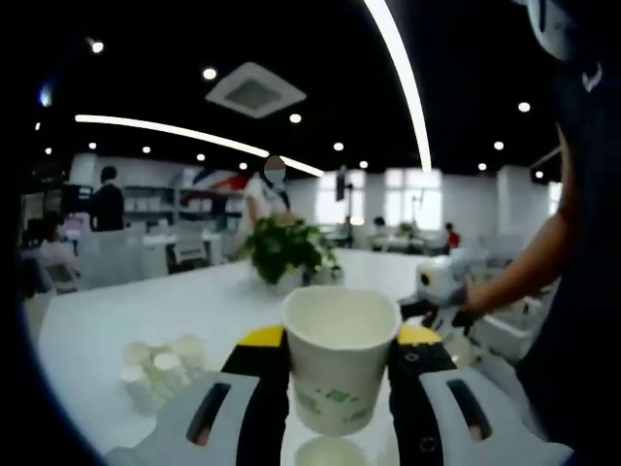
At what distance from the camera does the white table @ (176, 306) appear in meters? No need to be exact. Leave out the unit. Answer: 0.6
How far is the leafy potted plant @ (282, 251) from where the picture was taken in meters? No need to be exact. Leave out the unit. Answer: 0.7
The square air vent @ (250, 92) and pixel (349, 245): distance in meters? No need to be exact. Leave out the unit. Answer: 2.1
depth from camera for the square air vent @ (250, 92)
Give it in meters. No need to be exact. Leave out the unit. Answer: 1.8
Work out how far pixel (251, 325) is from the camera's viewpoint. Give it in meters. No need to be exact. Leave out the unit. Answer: 0.5
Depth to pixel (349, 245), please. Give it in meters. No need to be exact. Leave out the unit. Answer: 2.3
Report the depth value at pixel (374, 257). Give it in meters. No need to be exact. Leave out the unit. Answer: 1.7
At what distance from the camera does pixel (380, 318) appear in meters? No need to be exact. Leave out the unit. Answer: 0.1
